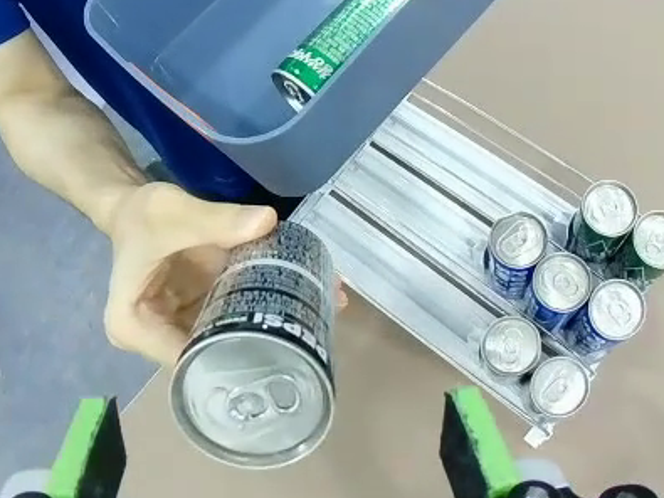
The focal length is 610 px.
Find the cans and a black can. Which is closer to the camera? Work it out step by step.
Cans: at (558, 285), depth: about 46.9 cm
Black can: at (256, 344), depth: about 18.2 cm
Comparison: 18.2 < 46.9
Closer to the camera: black can
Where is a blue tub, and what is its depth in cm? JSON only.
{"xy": [298, 135], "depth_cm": 32.7}
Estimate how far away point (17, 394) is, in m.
1.778
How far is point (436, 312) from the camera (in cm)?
63.0
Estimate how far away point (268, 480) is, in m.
0.627
